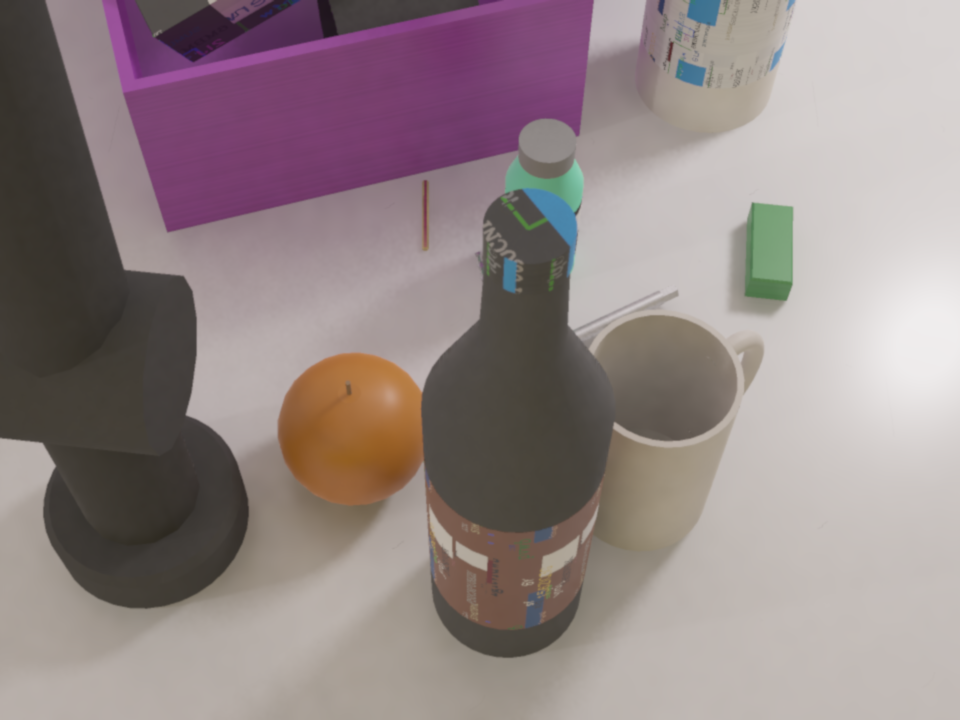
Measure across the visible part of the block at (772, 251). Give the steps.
Real size ~ 2.6 cm
Edge pixels: (746, 251), (792, 251)
Size in the image = 792 - 746 = 46 px
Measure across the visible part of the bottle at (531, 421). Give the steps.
Real size ~ 7.3 cm
Edge pixels: (422, 428), (614, 417)
Size in the image = sqrt((614 - 422)**2 + (428 - 417)**2) = 192 px
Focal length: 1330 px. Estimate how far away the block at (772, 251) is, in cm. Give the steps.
Distance = focal length * real size / size in the image = 1330 * 2.6 / 46 = 75.2 cm
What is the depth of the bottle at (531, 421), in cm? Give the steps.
Distance = focal length * real size / size in the image = 1330 * 7.3 / 192 = 50.6 cm
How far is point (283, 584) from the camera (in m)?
0.678
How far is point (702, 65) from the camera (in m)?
0.790
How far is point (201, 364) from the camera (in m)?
0.746
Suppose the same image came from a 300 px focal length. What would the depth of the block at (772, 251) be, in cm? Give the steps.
Distance = focal length * real size / size in the image = 300 * 2.6 / 46 = 17.0 cm
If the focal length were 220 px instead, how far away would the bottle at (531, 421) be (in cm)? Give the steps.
Distance = focal length * real size / size in the image = 220 * 7.3 / 192 = 8.4 cm
